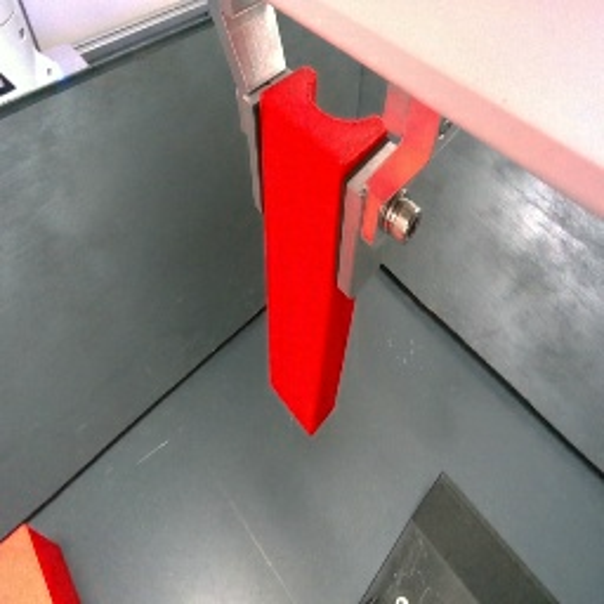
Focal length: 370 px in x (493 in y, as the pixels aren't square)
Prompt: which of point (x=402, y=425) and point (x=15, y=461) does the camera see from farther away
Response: Point (x=402, y=425).

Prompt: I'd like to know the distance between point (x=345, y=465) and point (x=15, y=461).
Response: 0.266 meters.

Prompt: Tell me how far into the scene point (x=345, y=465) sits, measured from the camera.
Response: 0.326 meters.

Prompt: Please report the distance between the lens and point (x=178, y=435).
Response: 0.332 meters.

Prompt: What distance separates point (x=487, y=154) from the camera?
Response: 0.378 meters.

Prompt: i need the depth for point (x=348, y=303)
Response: 0.167 meters.

